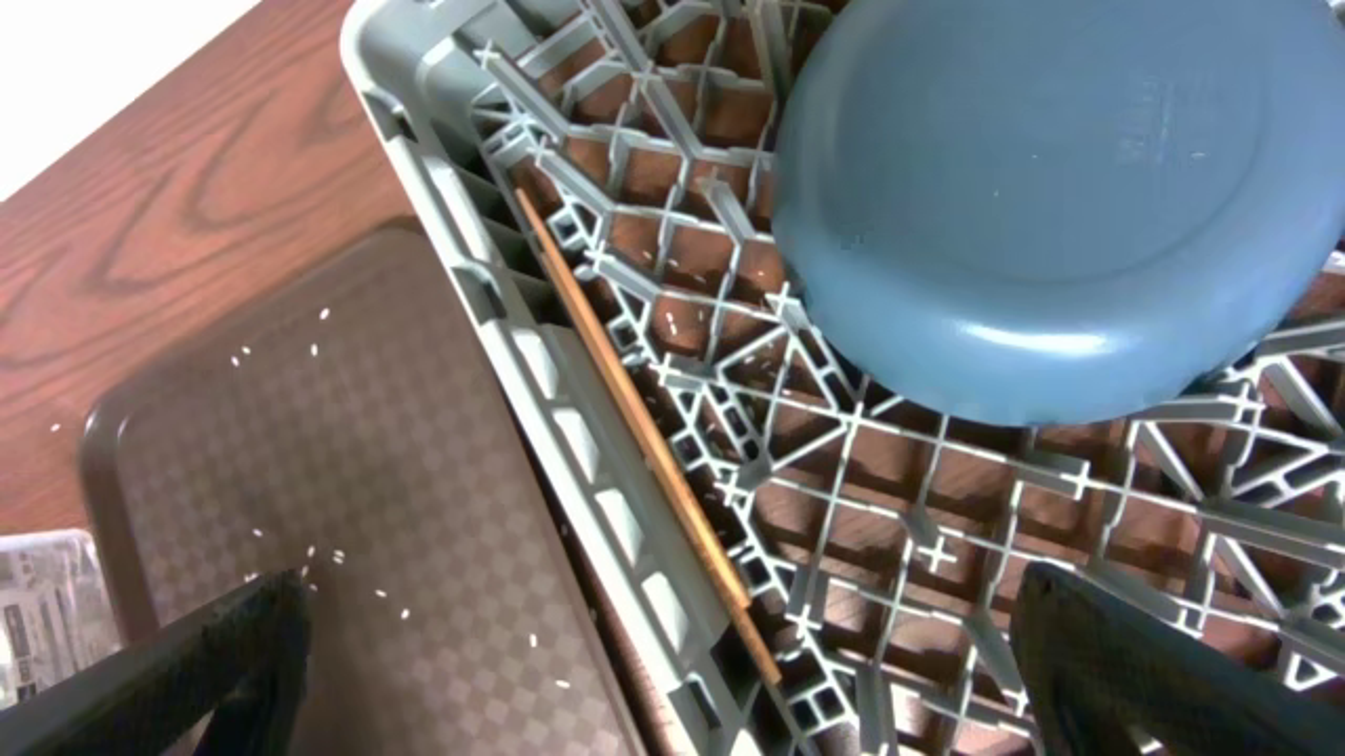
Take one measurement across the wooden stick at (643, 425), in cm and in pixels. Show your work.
Physical size ≈ 27.5 cm
Endpoints: (518, 190), (779, 681)
Size in pixels = √((779 - 518)² + (681 - 190)²) = 556 px
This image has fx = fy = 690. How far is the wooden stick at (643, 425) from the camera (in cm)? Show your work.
Depth = focal length · physical size / size in pixels = 690 · 27.5 / 556 = 34.1 cm
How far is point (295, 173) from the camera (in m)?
0.429
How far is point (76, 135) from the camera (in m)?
0.474
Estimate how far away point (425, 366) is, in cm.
39.3
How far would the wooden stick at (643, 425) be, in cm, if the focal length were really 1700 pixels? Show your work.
Depth = focal length · physical size / size in pixels = 1700 · 27.5 / 556 = 84.1 cm
